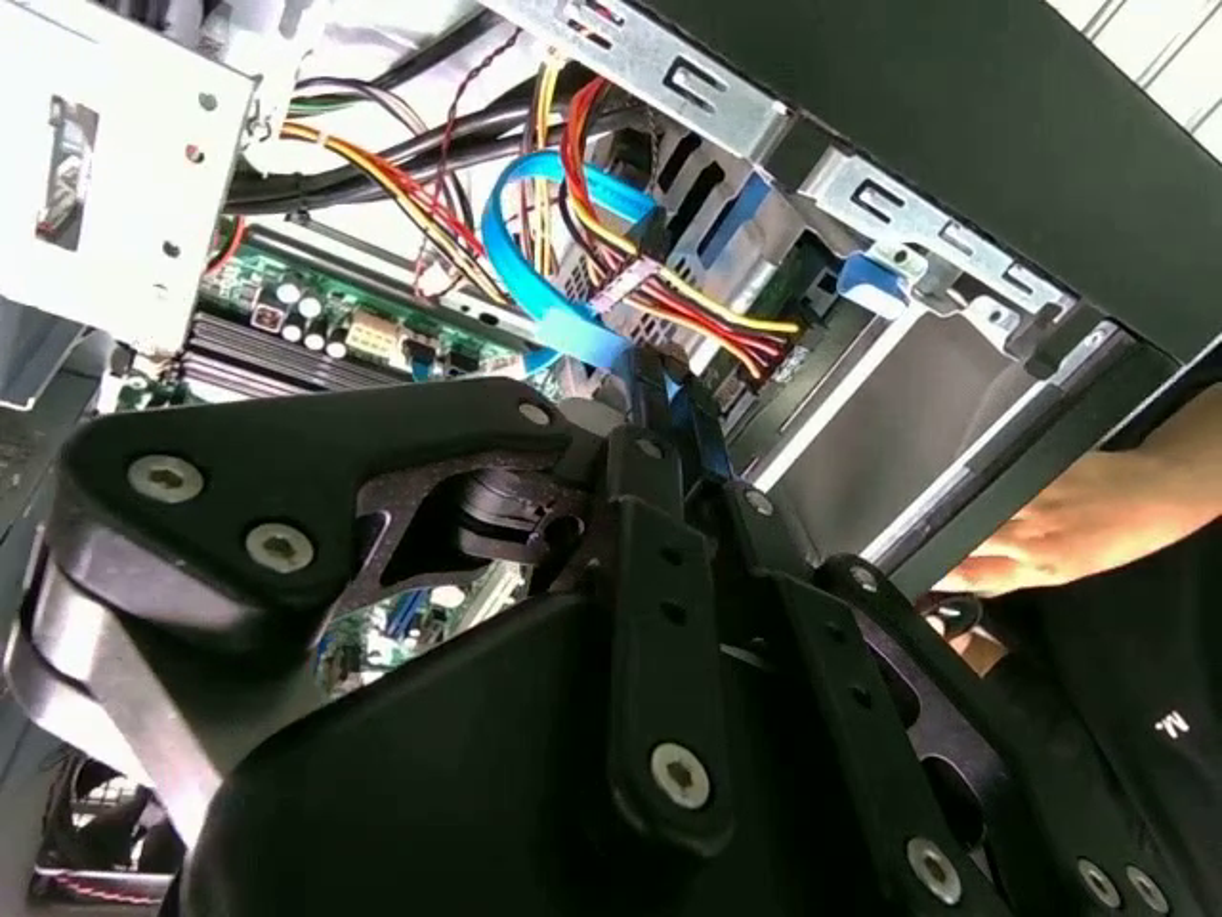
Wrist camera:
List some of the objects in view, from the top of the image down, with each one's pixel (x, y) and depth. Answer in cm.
- black cable: [461, 37], 26.8 cm
- silver metal bracket: [613, 39], 12.8 cm
- black cable: [508, 111], 22.7 cm
- silver metal bracket: [123, 138], 13.1 cm
- black cable: [251, 195], 23.2 cm
- multicolored power cable: [438, 222], 23.5 cm
- silver metal bracket: [948, 268], 19.0 cm
- green circuit board: [251, 274], 30.1 cm
- multicolored power cable: [753, 342], 18.8 cm

